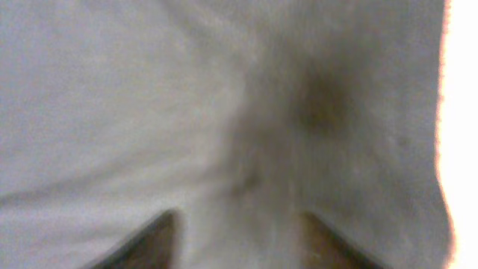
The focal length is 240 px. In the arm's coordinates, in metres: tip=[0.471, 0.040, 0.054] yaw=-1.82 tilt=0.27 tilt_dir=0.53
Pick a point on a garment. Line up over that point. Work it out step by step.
Garment: at (153, 101)
Spot straight below the gripper: (256, 164)
Error right in the picture: about -0.070 m
Error up in the picture: about 0.038 m
Picture right, in the arm's axes = (cos(yaw), sin(yaw)) = (cos(-1.82), sin(-1.82)) = (-0.247, -0.969)
Picture up, in the arm's axes = (-sin(yaw), cos(yaw)) = (0.969, -0.247)
Move = error right * picture right + error up * picture up = -0.070 * (-0.247, -0.969) + 0.038 * (0.969, -0.247) = (0.054, 0.058) m
Goal = tip + move = (0.471, 0.040) + (0.054, 0.058) = (0.525, 0.098) m
Distance to move = sqrt(0.054^2 + 0.058^2) = 0.079 m
Lined up to begin with (within 0.02 m)? 0.079 >= 0.02, so no
